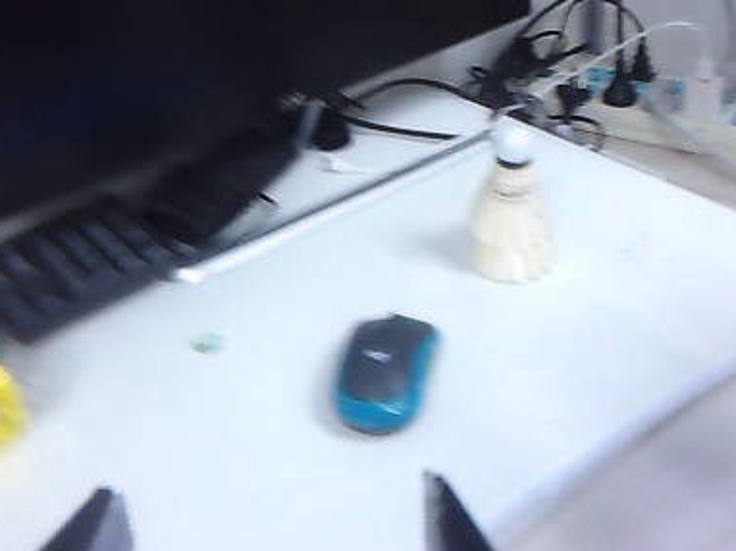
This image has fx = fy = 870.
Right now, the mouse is 433 mm from the gripper tips.
